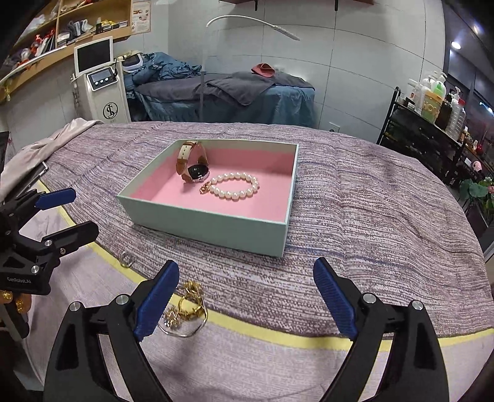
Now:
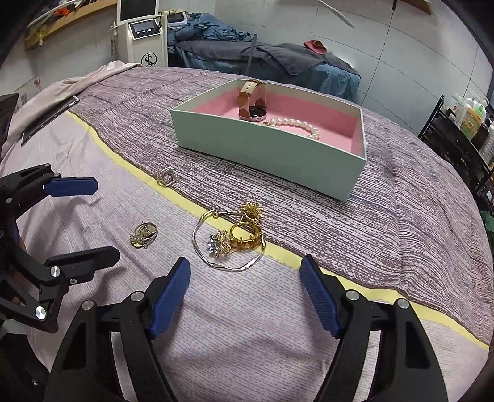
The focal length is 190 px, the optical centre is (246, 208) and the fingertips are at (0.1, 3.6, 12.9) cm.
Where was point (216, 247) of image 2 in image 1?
[167, 321]
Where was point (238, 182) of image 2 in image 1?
[182, 256]
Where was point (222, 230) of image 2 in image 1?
[171, 305]
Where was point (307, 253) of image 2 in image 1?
[243, 315]
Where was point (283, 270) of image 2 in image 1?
[223, 332]
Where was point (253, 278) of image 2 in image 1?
[200, 341]
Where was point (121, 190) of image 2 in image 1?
[95, 274]
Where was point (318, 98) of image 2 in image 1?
[256, 145]
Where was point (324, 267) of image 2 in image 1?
[261, 325]
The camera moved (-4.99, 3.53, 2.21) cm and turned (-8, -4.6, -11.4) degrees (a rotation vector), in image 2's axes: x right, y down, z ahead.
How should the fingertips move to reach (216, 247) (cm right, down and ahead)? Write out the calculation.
In image 1: (167, 321)
Lens distortion: too large to triangulate
Estimated depth ≈ 12.6 cm
Right of the camera = (x - centre x) × depth / focal length = (216 - 246) × 12.6 / 190 = -2.0 cm
Down from the camera = (y - centre y) × depth / focal length = (247 - 208) × 12.6 / 190 = 2.6 cm
From the fingertips = (right, down, depth) - fingertips = (-2.0, 2.6, 12.6) - (0.1, 3.6, 12.9) = (-2.1, -1.0, -0.3) cm
Would closing now pinch that exact spot? maybe
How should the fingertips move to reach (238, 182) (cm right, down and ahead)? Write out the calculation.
In image 1: (182, 256)
Lens distortion: too large to triangulate
Estimated depth ≈ 17.3 cm
Right of the camera = (x - centre x) × depth / focal length = (238 - 246) × 17.3 / 190 = -0.7 cm
Down from the camera = (y - centre y) × depth / focal length = (182 - 208) × 17.3 / 190 = -2.4 cm
From the fingertips = (right, down, depth) - fingertips = (-0.7, -2.4, 17.3) - (0.1, 3.6, 12.9) = (-0.8, -6.0, 4.4) cm
Would closing now pinch that exact spot? no
